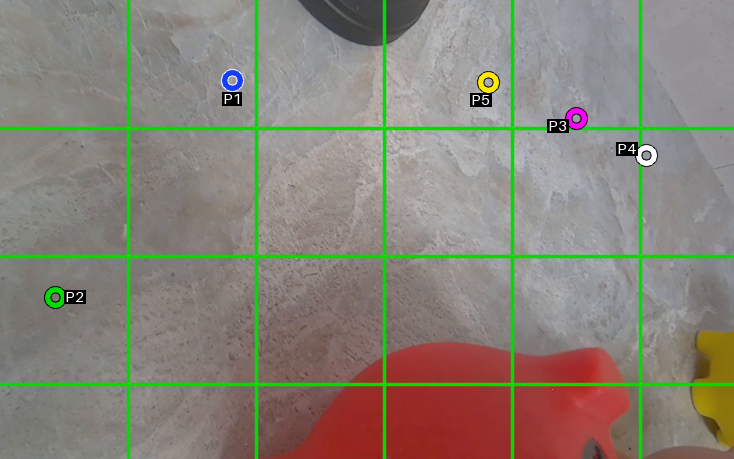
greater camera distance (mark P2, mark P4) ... mark P4
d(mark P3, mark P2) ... 37.5 centimeters
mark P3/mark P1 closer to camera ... mark P1
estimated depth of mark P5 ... 32.0 centimeters
